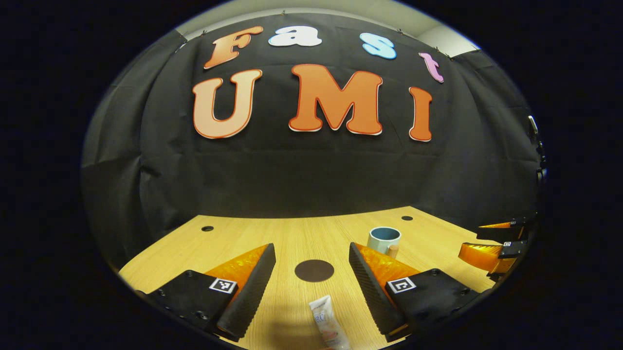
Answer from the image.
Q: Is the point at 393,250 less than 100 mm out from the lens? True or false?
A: false
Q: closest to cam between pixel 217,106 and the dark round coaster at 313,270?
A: dark round coaster at 313,270
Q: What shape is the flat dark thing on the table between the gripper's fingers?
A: Round
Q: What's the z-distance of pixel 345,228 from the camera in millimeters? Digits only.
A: 501
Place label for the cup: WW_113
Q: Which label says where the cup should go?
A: The cup should go to WW_113.
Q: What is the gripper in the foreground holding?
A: Nothing
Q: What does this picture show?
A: A fisheye view of a light wooden table with a cup, a white tube and a dark round disc on it, gripper fingers in front, and large colourful letters on a black cloth behind.
